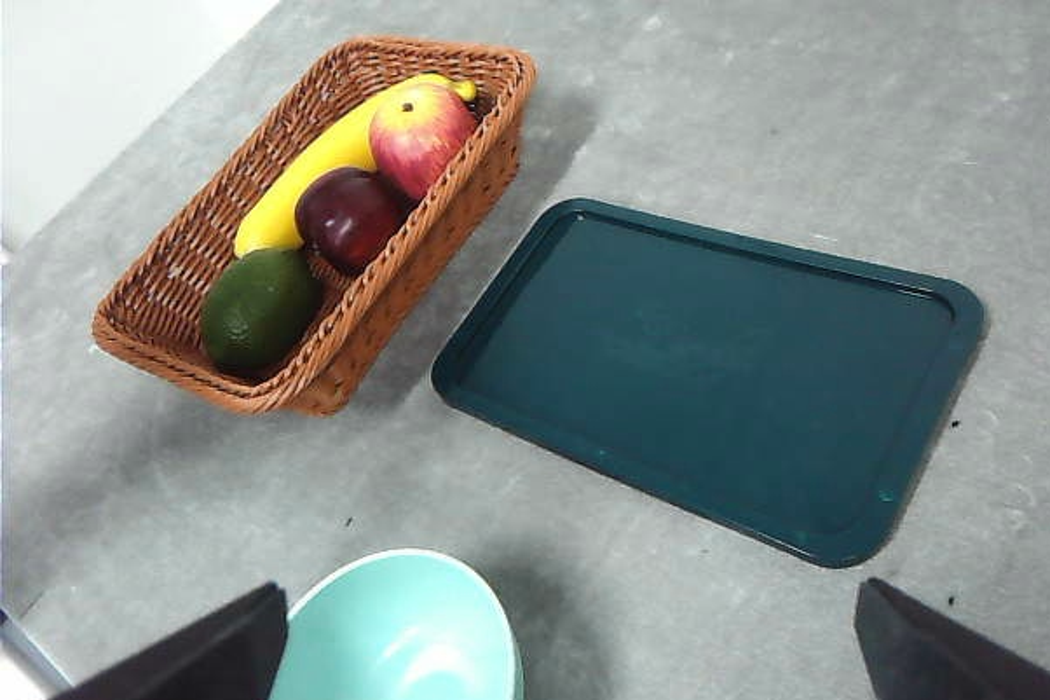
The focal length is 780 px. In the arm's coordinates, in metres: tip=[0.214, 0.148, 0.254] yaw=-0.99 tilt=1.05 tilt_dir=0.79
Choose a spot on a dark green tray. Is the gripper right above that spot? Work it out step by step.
Dark green tray: at (714, 376)
Going straight down, the gripper lands: below the picture
Gap right in the picture ≈ 0.004 m
Gap up in the picture ≈ 0.214 m
Picture right, in the arm's axes = (cos(yaw), sin(yaw)) = (cos(-0.99), sin(-0.99)) = (0.549, -0.836)
Picture up, in the arm's axes = (-sin(yaw), cos(yaw)) = (0.836, 0.549)
Move = gap right × picture right + gap up × picture up = 0.004 × (0.549, -0.836) + 0.214 × (0.836, 0.549) = (0.181, 0.114) m
New position = tip + move = (0.214, 0.148) + (0.181, 0.114) = (0.395, 0.262) m
Distance to move = √(0.181² + 0.114²) = 0.214 m
Lined up (within 0.02 m)? 0.214 ≥ 0.02, so no
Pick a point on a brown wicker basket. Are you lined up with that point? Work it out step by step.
Brown wicker basket: at (375, 264)
Going straight down, the gripper lands: below the picture
Gap right in the picture ≈ -0.167 m
Gap up in the picture ≈ 0.284 m
Picture right, in the arm's axes = (cos(yaw), sin(yaw)) = (cos(-0.99), sin(-0.99)) = (0.549, -0.836)
Picture up, in the arm's axes = (-sin(yaw), cos(yaw)) = (0.836, 0.549)
Move = gap right × picture right + gap up × picture up = -0.167 × (0.549, -0.836) + 0.284 × (0.836, 0.549) = (0.146, 0.296) m
New position = tip + move = (0.214, 0.148) + (0.146, 0.296) = (0.360, 0.444) m
Distance to move = √(0.146² + 0.296²) = 0.330 m
Lined up (within 0.02 m)? 0.330 ≥ 0.02, so no
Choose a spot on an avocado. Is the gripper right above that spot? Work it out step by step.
Avocado: at (260, 308)
Going straight down, the gripper lands: below the picture
Gap right in the picture ≈ -0.249 m
Gap up in the picture ≈ 0.282 m
Picture right, in the arm's axes = (cos(yaw), sin(yaw)) = (cos(-0.99), sin(-0.99)) = (0.549, -0.836)
Picture up, in the arm's axes = (-sin(yaw), cos(yaw)) = (0.836, 0.549)
Move = gap right × picture right + gap up × picture up = -0.249 × (0.549, -0.836) + 0.282 × (0.836, 0.549) = (0.099, 0.363) m
New position = tip + move = (0.214, 0.148) + (0.099, 0.363) = (0.313, 0.511) m
Distance to move = √(0.099² + 0.363²) = 0.376 m
Lined up (within 0.02 m)? 0.376 ≥ 0.02, so no
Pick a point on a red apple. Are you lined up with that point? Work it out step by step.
Red apple: at (422, 137)
Going straight down, the gripper lands: below the picture
Gap right in the picture ≈ -0.144 m
Gap up in the picture ≈ 0.379 m
Picture right, in the arm's axes = (cos(yaw), sin(yaw)) = (cos(-0.99), sin(-0.99)) = (0.549, -0.836)
Picture up, in the arm's axes = (-sin(yaw), cos(yaw)) = (0.836, 0.549)
Move = gap right × picture right + gap up × picture up = -0.144 × (0.549, -0.836) + 0.379 × (0.836, 0.549) = (0.238, 0.328) m
New position = tip + move = (0.214, 0.148) + (0.238, 0.328) = (0.452, 0.476) m
Distance to move = √(0.238² + 0.328²) = 0.405 m
Lined up (within 0.02 m)? 0.405 ≥ 0.02, so no
